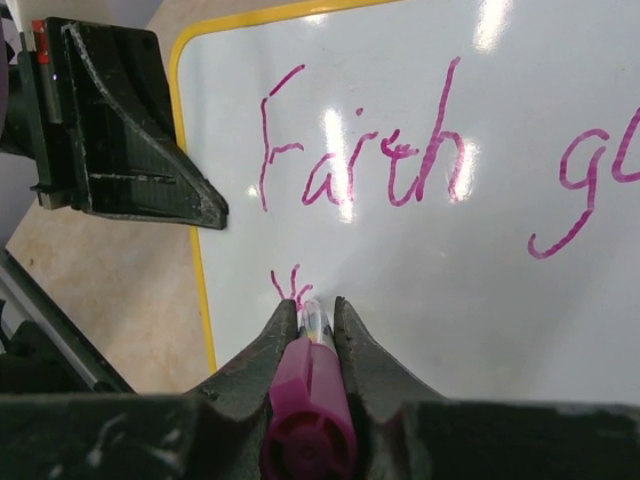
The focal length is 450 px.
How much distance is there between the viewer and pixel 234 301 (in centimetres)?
25.3

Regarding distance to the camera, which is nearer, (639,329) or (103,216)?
(639,329)

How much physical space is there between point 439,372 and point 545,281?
2.39 inches

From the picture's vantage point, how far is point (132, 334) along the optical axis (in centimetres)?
43.3

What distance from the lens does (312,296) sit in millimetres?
220

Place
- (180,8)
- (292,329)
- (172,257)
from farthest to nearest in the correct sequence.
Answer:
(180,8) → (172,257) → (292,329)

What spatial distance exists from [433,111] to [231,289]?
146 millimetres

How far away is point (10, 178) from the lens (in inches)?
24.73

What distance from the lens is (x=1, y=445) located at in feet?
0.12

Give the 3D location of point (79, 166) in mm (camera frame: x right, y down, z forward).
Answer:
(-131, -40, 246)

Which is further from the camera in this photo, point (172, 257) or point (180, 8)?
point (180, 8)

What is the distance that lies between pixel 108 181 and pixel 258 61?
0.11 meters

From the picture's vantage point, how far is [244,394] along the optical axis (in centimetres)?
7.6

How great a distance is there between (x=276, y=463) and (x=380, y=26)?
0.509 ft

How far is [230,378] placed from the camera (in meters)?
0.09

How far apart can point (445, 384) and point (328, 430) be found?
0.14m

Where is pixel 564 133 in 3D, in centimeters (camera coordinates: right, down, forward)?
(8.0, -3.5, 14.5)

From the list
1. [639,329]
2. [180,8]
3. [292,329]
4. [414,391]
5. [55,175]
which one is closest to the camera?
[414,391]

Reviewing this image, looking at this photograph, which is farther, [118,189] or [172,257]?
[172,257]

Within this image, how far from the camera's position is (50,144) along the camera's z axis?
240mm

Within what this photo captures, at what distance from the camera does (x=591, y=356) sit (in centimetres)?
15.6

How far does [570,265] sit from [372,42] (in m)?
0.11

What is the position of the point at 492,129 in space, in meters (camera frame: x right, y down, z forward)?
(0.061, -0.039, 0.157)
